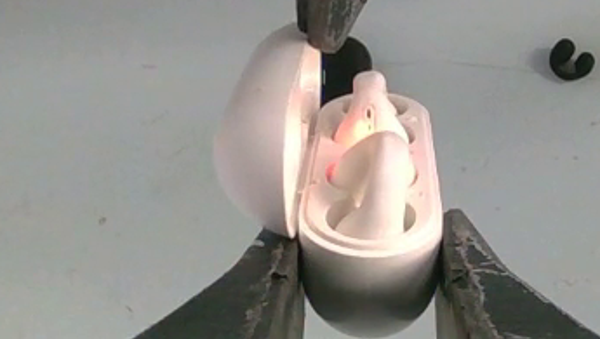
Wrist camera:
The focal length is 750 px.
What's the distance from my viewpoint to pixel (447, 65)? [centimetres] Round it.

46

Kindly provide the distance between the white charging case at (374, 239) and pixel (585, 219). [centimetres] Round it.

32

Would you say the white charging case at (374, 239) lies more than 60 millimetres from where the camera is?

yes

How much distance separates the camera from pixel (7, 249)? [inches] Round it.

18

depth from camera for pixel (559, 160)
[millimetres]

418

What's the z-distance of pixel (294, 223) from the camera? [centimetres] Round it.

13

